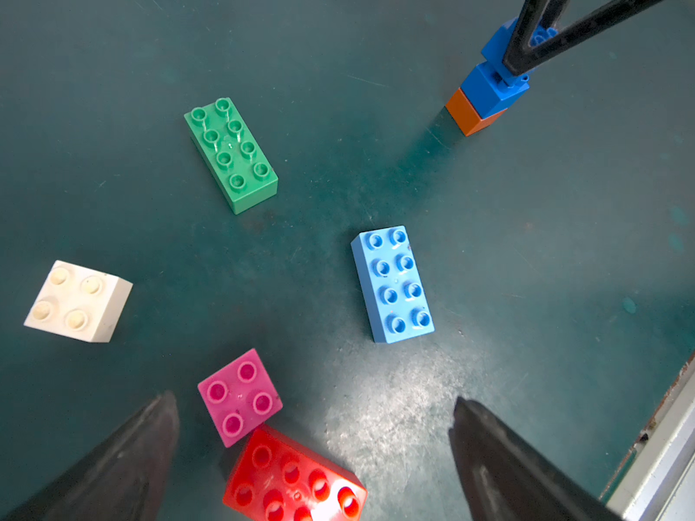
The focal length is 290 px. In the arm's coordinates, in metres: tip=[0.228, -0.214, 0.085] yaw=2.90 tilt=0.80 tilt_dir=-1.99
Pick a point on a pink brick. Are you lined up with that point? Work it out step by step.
Pink brick: pixel (239, 395)
Going straight down, the gripper lands at: (293, 391)
Offset right in the picture ≈ -0.028 m
Offset up in the picture ≈ 0.001 m
Picture right, in the arm's axes = (cos(yaw), sin(yaw)) = (cos(2.90), sin(2.90)) = (-0.971, 0.239)
Picture up, in the arm's axes = (-sin(yaw), cos(yaw)) = (-0.239, -0.971)
Move = offset right × picture right + offset up × picture up = -0.028 × (-0.971, 0.239) + 0.001 × (-0.239, -0.971) = (0.027, -0.008) m
Target = tip + move = (0.228, -0.214) + (0.027, -0.008) = (0.255, -0.222) m
Distance to move = √(0.027² + (-0.008)²) = 0.028 m
Lined up (within 0.02 m)? 0.028 ≥ 0.02, so no
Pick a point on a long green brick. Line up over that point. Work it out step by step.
Long green brick: pixel (245, 176)
Going straight down, the gripper lands at: (293, 391)
Offset right in the picture ≈ -0.033 m
Offset up in the picture ≈ 0.114 m
Picture right, in the arm's axes = (cos(yaw), sin(yaw)) = (cos(2.90), sin(2.90)) = (-0.971, 0.239)
Picture up, in the arm's axes = (-sin(yaw), cos(yaw)) = (-0.239, -0.971)
Move = offset right × picture right + offset up × picture up = -0.033 × (-0.971, 0.239) + 0.114 × (-0.239, -0.971) = (0.005, -0.119) m
Target = tip + move = (0.228, -0.214) + (0.005, -0.119) = (0.233, -0.333) m
Distance to move = √(0.005² + (-0.119)²) = 0.119 m
Lined up before the move (within 0.02 m)? 0.119 ≥ 0.02, so no
